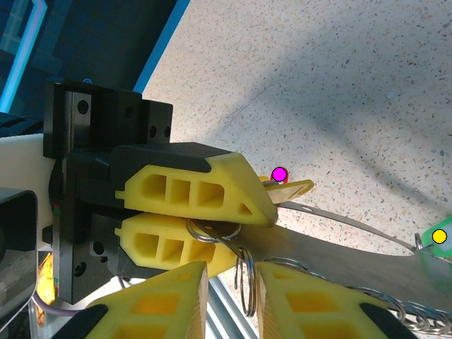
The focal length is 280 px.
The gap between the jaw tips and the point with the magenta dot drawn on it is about 10 inches.
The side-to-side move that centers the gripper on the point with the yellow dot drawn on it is 7 inches to the right.
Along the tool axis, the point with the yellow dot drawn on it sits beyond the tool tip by 4 inches.
